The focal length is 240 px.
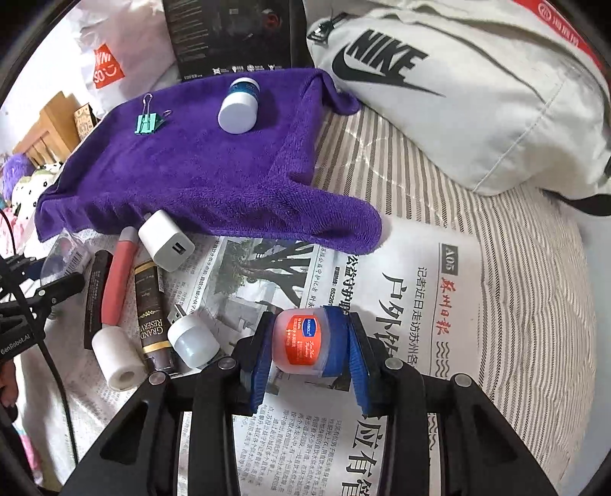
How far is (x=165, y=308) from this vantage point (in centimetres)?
12.5

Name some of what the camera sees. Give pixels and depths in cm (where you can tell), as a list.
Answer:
- pink tube (118,278): 12.5 cm
- white Nike bag (457,87): 11.3 cm
- orange label (302,341): 10.3 cm
- white roll (115,358)
- white charger (165,241): 11.9 cm
- striped bedding (534,286)

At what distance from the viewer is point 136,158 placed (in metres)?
0.190

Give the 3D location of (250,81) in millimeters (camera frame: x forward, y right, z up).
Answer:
(192, -64, 190)

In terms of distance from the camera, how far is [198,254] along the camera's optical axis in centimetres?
14.4

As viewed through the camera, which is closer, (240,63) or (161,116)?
(161,116)

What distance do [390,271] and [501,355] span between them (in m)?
0.104

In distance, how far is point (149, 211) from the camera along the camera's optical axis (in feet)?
0.431

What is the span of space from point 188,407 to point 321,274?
0.327 feet

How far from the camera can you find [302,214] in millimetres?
120

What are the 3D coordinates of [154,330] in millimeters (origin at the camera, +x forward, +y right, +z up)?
(112, -92, -42)

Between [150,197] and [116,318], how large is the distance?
0.086 meters

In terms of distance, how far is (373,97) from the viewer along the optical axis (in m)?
0.190

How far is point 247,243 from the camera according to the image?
5.79 inches

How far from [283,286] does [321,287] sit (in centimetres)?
2.2

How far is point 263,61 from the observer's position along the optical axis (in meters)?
0.252

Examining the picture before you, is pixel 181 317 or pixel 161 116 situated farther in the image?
pixel 161 116

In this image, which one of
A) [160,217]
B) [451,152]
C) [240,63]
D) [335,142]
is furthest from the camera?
[240,63]
